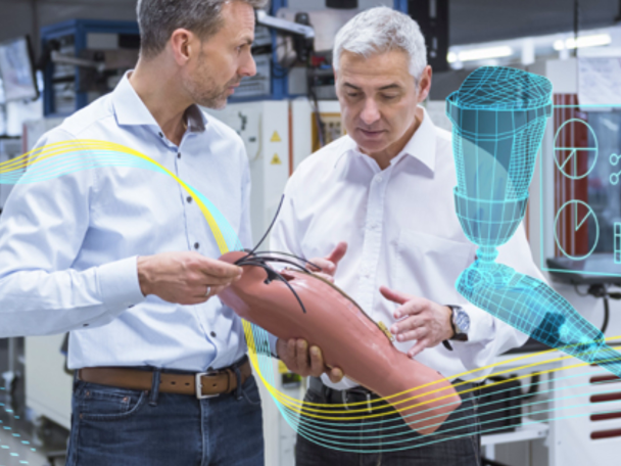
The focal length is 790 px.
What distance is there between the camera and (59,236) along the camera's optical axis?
1.47m

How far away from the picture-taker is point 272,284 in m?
1.41

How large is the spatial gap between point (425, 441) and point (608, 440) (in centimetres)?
170

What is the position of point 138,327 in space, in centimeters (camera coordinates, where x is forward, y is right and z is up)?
(158, -34, -19)

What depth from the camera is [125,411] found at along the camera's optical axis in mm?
1569

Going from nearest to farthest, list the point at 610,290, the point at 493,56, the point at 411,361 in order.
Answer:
the point at 411,361
the point at 610,290
the point at 493,56

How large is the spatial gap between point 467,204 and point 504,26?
26.2 ft

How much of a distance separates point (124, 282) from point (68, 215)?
20 cm

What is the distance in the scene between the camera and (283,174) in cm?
317

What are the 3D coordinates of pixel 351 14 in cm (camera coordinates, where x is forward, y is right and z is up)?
(316, 16, 87)

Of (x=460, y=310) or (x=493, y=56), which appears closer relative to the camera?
(x=460, y=310)

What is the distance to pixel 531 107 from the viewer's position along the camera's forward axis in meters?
1.59

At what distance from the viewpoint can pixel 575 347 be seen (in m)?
1.56

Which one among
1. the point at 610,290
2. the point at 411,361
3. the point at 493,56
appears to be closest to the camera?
the point at 411,361

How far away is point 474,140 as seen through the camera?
1619 millimetres

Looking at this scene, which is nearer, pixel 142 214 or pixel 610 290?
pixel 142 214

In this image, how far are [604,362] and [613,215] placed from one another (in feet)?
0.99

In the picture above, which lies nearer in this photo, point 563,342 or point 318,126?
point 563,342

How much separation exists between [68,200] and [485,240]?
0.82 meters

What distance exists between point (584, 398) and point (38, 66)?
4104mm

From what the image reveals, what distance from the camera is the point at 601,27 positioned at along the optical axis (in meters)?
7.25

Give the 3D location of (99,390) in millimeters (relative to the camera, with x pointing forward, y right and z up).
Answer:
(1583, -418, -313)

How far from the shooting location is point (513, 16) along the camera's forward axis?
8892 millimetres
